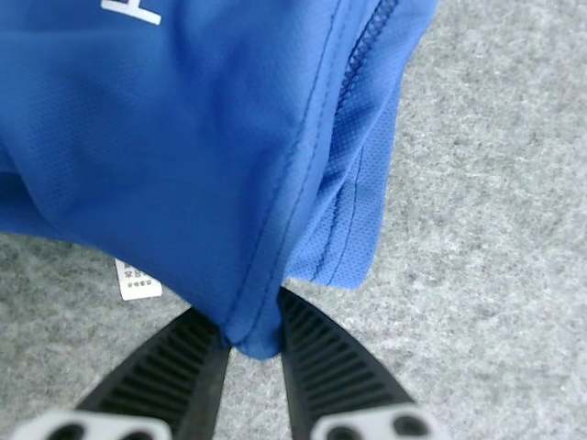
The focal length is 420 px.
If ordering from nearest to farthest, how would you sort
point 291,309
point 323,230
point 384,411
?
point 384,411, point 291,309, point 323,230

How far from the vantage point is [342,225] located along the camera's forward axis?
135 mm

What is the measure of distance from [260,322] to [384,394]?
0.126ft

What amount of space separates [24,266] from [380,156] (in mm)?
132

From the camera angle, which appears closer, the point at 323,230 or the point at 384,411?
the point at 384,411

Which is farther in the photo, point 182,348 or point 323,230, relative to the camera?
point 323,230

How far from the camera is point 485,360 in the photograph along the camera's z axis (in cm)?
15.6

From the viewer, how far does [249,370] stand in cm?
15.4

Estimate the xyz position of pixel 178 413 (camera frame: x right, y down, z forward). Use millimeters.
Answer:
(-21, 39, 82)

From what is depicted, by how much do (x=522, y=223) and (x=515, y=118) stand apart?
0.038 meters

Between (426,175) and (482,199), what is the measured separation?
0.023 meters

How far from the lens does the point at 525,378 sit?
0.157 meters

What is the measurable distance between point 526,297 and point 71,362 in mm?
169

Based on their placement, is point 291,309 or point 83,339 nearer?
point 291,309

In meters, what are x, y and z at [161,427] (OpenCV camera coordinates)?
(-0.023, 0.039, 0.077)

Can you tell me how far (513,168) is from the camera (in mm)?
153

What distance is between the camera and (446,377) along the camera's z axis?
15.6 centimetres

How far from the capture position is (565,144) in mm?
153

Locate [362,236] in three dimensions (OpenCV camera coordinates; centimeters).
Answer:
(2.5, 0.7, 13.7)

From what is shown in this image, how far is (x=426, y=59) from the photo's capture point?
15.1 centimetres

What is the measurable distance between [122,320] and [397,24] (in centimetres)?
13.8

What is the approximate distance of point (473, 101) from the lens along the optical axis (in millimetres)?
152

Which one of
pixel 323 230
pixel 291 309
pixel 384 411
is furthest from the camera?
pixel 323 230
